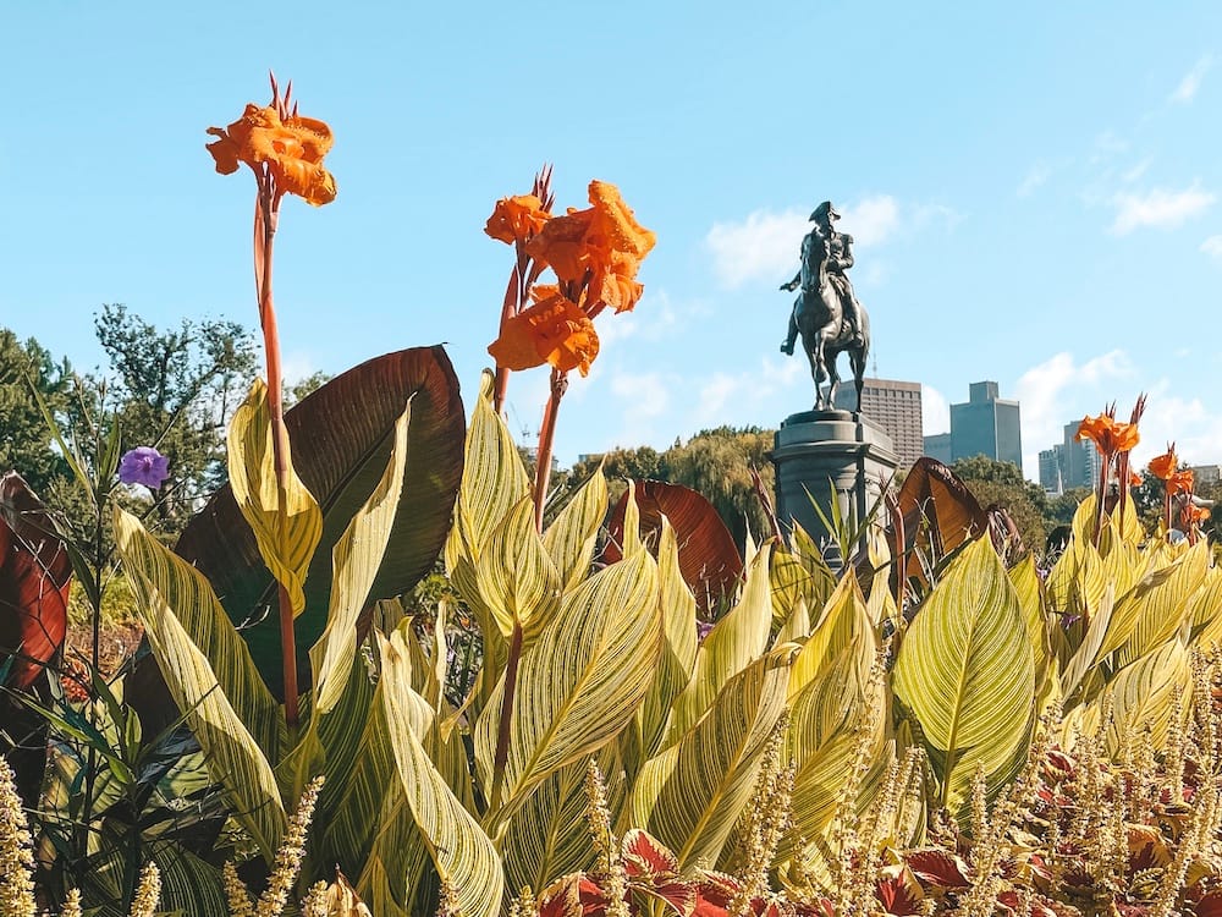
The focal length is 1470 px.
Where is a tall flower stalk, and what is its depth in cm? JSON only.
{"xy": [306, 179], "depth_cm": 141.3}
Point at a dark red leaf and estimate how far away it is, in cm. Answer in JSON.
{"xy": [341, 489], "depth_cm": 174.5}
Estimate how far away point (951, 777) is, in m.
2.111
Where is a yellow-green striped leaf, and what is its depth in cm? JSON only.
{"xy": [205, 682], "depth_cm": 145.2}
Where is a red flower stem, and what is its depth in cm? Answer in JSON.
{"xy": [276, 434], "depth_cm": 141.1}
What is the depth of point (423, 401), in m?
1.701
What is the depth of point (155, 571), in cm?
150.4
